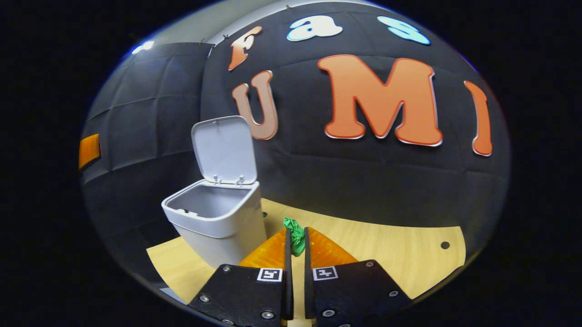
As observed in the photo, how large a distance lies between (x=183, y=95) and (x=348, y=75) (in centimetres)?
86.7

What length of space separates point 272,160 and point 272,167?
0.039 meters

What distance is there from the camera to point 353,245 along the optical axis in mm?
397

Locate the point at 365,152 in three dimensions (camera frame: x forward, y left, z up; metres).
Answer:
(0.406, -0.227, 0.053)

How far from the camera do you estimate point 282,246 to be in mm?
101

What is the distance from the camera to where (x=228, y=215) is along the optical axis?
217 mm

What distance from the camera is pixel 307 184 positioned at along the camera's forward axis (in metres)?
0.571

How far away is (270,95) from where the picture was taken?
0.488 m

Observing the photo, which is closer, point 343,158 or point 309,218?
point 343,158

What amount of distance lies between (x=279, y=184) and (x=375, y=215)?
17.26 inches

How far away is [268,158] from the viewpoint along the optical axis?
0.629 metres

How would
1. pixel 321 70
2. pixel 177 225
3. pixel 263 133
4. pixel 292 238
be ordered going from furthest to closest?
pixel 263 133 > pixel 321 70 > pixel 177 225 > pixel 292 238

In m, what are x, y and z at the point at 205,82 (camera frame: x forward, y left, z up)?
(0.710, 0.598, 0.666)

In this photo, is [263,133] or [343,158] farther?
[263,133]

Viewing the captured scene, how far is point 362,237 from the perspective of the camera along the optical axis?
431 mm

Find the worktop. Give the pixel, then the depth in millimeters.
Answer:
(386, 245), 357 millimeters

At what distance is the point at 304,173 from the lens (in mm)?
560

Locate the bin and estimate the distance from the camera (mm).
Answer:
[218,218], 205 mm

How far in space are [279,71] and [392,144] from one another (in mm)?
501
